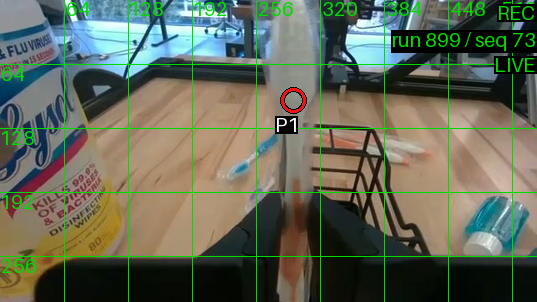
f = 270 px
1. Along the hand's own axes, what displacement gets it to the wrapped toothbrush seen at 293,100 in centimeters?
left: 0.2, up: 4.0 and forward: 0.2
